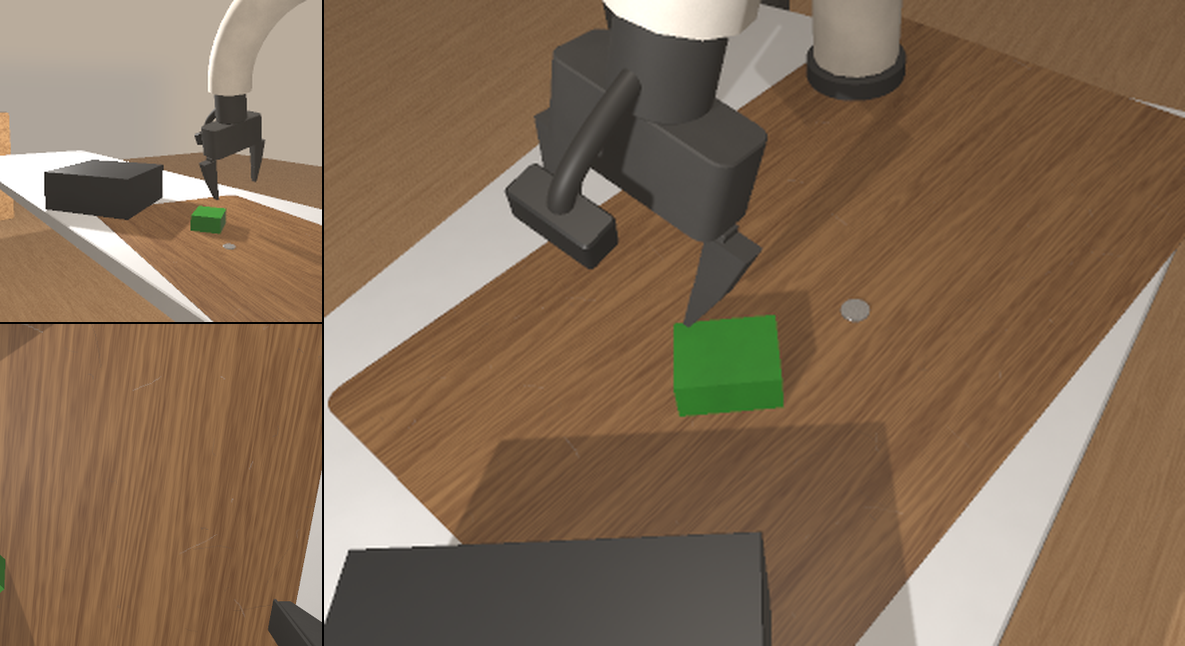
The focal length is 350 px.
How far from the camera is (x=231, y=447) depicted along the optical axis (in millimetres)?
180

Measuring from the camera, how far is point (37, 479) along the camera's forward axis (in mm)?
144

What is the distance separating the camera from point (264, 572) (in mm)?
200

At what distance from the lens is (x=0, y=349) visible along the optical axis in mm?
131

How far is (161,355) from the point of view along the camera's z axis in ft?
0.517

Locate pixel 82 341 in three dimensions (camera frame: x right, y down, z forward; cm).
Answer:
(-3.2, -5.9, 14.3)

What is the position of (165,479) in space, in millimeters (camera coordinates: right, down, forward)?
(2, -3, 168)

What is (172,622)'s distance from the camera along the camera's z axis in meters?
0.182

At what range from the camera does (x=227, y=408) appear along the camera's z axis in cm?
17.5

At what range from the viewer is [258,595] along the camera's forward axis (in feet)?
0.659

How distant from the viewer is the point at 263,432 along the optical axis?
7.30 inches

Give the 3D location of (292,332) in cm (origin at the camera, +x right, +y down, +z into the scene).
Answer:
(6.4, -7.4, 18.3)
